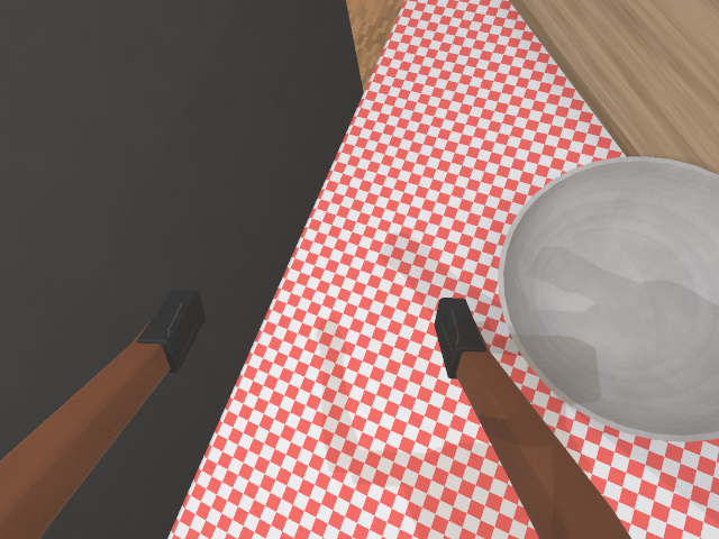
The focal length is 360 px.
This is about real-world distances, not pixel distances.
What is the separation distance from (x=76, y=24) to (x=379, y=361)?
42.7 centimetres

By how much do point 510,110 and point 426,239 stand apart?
0.120 meters

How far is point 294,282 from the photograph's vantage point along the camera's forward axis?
0.268 m

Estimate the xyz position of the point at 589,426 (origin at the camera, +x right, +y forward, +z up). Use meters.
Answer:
(0.139, 0.219, -0.095)

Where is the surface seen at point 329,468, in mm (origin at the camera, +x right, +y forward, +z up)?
(-19, 235, -130)

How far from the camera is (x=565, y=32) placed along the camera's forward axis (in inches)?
10.96

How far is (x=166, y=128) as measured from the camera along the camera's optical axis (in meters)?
0.484

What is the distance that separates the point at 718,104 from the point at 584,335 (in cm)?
18.8

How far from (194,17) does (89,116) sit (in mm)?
195

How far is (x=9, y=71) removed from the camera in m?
0.314

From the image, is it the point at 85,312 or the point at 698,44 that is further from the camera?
the point at 85,312

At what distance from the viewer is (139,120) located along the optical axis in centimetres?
44.4

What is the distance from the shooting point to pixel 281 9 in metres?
0.618

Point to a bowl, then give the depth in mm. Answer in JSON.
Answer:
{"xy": [621, 294], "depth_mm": 230}

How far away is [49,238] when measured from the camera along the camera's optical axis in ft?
1.288

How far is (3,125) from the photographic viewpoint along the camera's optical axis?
0.323m

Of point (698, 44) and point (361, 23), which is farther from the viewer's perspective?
point (361, 23)

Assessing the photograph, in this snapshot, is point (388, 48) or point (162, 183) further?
point (162, 183)
